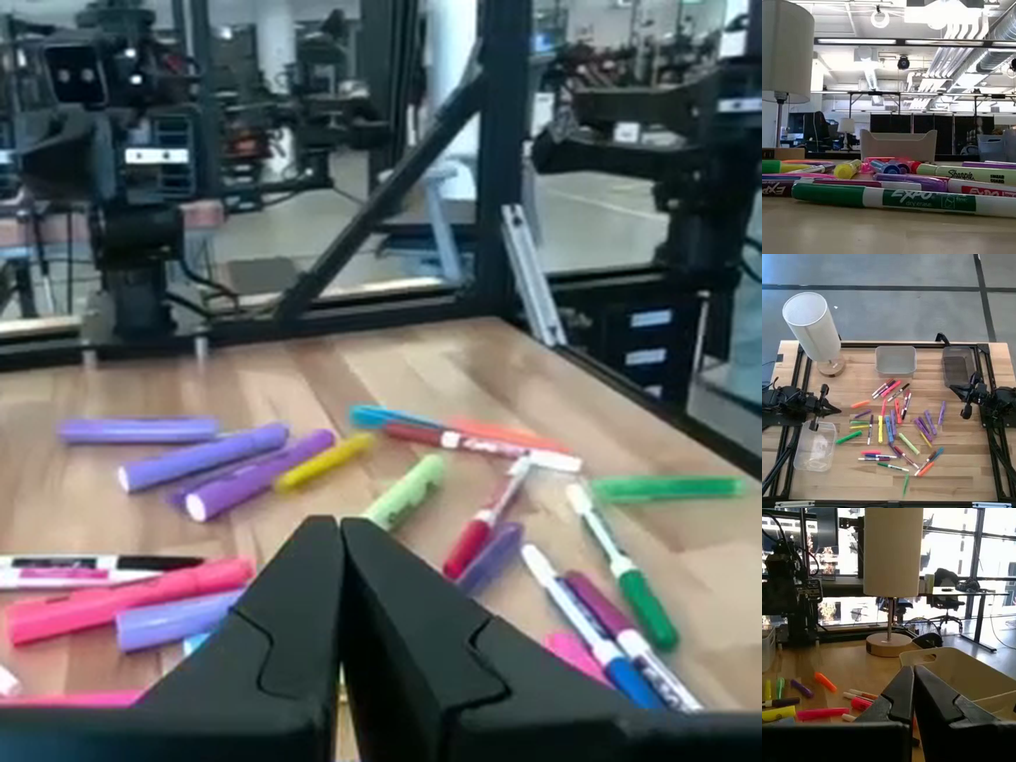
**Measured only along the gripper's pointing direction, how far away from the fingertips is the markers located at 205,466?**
37.1 centimeters

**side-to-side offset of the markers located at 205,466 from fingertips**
6.1 centimeters left

